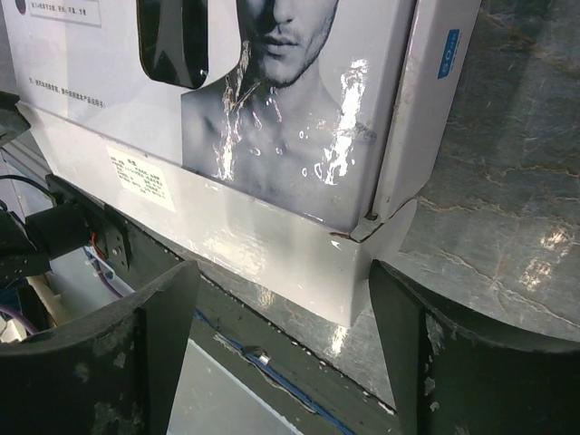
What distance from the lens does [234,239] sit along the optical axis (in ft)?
0.563

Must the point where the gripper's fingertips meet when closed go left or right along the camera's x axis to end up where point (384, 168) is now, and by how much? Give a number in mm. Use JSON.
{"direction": "right", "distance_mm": 35}

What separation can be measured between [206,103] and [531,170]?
0.462ft

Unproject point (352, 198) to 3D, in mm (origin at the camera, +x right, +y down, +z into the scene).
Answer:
(22, -7, 123)

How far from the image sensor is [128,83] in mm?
172

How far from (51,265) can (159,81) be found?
0.720 metres

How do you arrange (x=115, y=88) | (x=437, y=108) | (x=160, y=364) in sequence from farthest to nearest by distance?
(x=115, y=88)
(x=437, y=108)
(x=160, y=364)

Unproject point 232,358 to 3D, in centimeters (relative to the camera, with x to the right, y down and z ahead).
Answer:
(-6.0, 15.1, 38.0)

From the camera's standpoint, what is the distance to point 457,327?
0.078 metres

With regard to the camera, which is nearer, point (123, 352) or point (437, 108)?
point (123, 352)

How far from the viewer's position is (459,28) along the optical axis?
12.4 cm

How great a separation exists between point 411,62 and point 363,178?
3.8cm

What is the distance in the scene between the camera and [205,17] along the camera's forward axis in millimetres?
134

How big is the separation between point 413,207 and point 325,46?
0.331 feet

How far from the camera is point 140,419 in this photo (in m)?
0.090

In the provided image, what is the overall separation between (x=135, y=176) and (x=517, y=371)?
19.3cm

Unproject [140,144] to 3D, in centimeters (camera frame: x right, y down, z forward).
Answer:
(-7.5, -3.8, 18.0)

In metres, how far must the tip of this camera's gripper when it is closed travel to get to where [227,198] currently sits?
0.040

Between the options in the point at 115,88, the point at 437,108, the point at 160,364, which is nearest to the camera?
the point at 160,364

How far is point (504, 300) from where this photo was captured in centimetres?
17.9

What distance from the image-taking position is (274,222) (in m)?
0.147

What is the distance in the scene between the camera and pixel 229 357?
0.382 m

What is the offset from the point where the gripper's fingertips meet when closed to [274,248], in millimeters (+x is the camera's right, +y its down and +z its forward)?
(-4, -7, 7)

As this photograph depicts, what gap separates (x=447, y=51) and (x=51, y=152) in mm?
259

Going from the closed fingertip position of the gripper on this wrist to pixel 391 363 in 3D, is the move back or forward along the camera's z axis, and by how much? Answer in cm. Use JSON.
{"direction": "back", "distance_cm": 3.1}

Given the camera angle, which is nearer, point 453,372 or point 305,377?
point 453,372
